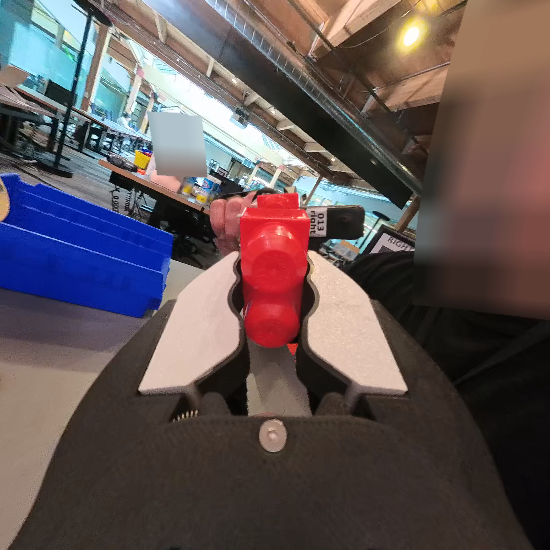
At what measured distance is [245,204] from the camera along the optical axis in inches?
10.50

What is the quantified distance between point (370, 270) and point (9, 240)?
56.7 centimetres

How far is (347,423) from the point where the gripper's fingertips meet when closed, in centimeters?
10.2

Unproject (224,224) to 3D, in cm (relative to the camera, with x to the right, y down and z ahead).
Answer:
(-6.1, -6.1, 27.9)

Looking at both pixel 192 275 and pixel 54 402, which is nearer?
pixel 54 402

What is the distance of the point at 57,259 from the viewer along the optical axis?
0.316 m

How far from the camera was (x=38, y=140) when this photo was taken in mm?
3599

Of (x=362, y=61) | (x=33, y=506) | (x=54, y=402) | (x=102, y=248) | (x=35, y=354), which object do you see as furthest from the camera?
(x=362, y=61)

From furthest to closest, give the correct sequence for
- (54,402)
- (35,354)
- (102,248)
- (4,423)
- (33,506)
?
(102,248)
(35,354)
(54,402)
(4,423)
(33,506)

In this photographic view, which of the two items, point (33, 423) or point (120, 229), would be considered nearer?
point (33, 423)

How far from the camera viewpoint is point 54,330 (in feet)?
1.000

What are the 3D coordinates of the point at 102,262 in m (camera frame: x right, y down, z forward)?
(-0.248, -0.018, 0.332)

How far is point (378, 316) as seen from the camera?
8.4 centimetres

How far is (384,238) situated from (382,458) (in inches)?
38.00

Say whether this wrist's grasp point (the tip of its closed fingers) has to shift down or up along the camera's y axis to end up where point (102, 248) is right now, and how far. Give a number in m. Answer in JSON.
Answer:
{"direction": "up", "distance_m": 0.047}

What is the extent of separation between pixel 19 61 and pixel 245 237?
23.626 ft

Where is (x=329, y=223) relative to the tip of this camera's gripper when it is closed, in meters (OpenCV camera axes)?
(0.074, -0.060, 0.172)

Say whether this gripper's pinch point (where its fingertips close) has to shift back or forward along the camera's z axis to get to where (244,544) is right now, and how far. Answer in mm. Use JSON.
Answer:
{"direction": "back", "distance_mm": 106}

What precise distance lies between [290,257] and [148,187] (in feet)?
5.818

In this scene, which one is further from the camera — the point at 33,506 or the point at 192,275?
the point at 192,275

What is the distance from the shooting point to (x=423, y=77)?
302.3 centimetres

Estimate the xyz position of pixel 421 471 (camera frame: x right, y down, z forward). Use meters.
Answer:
(0.028, 0.038, 0.044)

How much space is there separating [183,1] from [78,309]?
14.895 feet

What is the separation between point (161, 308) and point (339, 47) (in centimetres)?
441.5

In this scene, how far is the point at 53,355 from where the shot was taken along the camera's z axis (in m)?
0.276

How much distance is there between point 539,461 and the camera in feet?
0.758

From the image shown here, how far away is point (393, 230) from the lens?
88.1 cm
